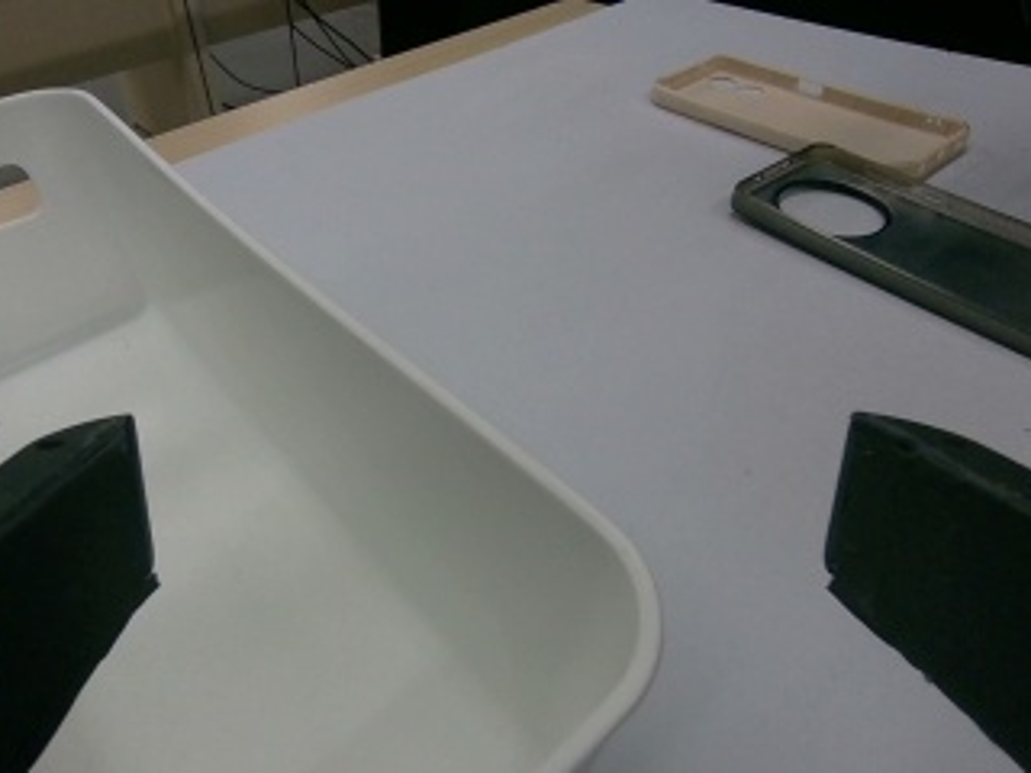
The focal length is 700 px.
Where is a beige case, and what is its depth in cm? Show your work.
Pixel: (781, 107)
Endpoints: (663, 77), (955, 157)
Size in pixels = sqrt((955 - 663)**2 + (157 - 77)**2) = 303 px
Physical size ~ 17.3 cm
Depth = focal length * physical size / size in pixels = 700 * 17.3 / 303 = 40.0 cm
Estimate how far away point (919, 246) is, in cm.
32.0
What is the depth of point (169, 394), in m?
0.273
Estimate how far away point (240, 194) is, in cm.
39.3
